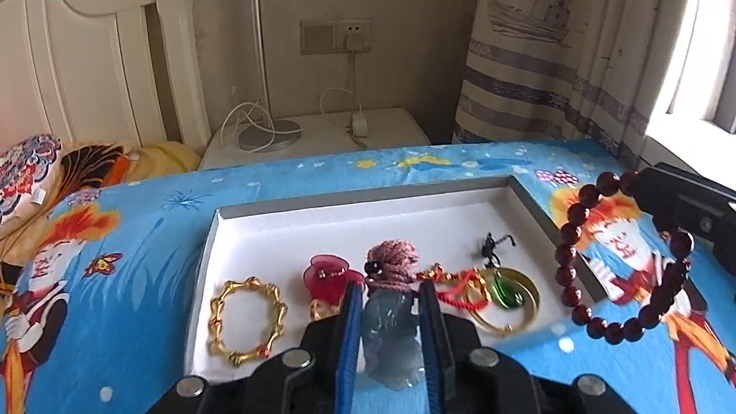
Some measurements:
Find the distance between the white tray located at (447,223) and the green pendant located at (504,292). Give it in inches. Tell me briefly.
About 3.8 inches, straight-line.
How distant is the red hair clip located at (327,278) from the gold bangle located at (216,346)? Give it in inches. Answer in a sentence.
They're about 3.8 inches apart.
